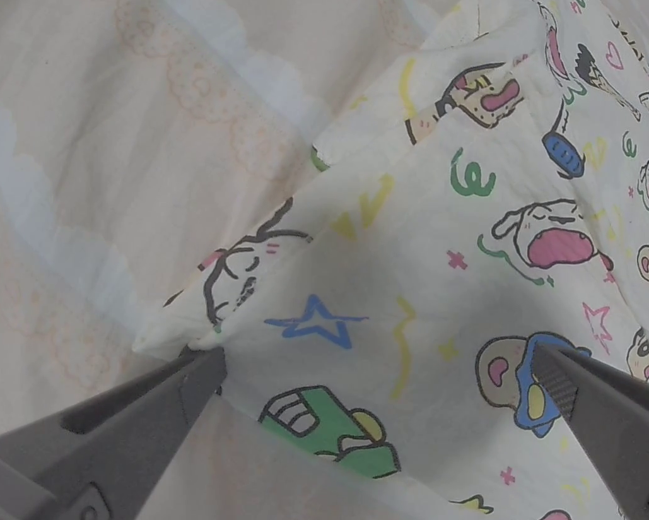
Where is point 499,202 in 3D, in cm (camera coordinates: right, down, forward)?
(6.2, -1.9, 10.4)

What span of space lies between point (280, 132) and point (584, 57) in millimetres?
191

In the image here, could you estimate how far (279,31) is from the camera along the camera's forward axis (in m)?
0.093

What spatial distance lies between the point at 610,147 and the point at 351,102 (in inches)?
6.15

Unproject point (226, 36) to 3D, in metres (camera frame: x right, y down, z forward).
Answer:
(-0.035, -0.070, 0.089)

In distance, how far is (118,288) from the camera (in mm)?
82

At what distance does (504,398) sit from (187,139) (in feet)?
0.446

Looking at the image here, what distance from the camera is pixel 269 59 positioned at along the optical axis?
0.304ft

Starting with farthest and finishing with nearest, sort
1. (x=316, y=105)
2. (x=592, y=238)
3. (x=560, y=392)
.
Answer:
(x=592, y=238), (x=316, y=105), (x=560, y=392)

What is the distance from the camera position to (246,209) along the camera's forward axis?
0.298 feet

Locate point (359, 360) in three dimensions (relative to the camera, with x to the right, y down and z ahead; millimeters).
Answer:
(10, 29, 94)

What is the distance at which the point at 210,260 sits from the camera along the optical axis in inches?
3.44

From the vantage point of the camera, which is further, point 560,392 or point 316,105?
point 316,105

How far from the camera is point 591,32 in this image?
0.443 ft

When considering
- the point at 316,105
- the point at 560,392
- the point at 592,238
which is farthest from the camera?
the point at 592,238

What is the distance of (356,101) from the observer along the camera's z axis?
0.324 ft

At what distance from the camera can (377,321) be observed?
9.5cm

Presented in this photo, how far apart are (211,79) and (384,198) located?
0.065m

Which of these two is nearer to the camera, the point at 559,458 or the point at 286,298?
the point at 286,298

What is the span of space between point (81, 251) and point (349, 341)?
7.7cm

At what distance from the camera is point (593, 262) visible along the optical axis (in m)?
0.118
